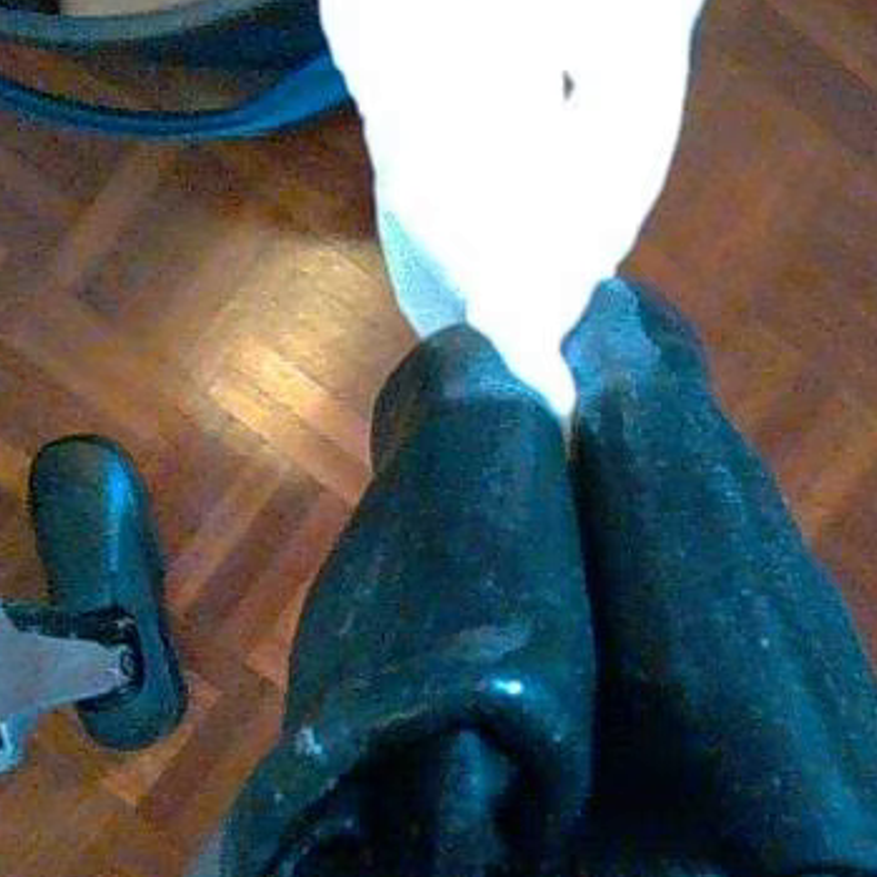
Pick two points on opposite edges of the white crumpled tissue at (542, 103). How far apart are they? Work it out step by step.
Real span ≈ 3.3 cm
Edge pixels: (332, 55), (677, 134)
Span in the image = √((677 - 332)² + (134 - 55)²) = 354 px
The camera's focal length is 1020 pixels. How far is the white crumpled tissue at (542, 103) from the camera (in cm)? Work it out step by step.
Distance = focal length · real span / span in the image = 1020 · 3.3 / 354 = 9.5 cm
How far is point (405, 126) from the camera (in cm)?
9.1
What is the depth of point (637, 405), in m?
0.071
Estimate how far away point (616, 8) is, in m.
0.097
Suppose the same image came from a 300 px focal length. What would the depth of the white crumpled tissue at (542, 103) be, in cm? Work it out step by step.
Distance = focal length · real span / span in the image = 300 · 3.3 / 354 = 2.8 cm
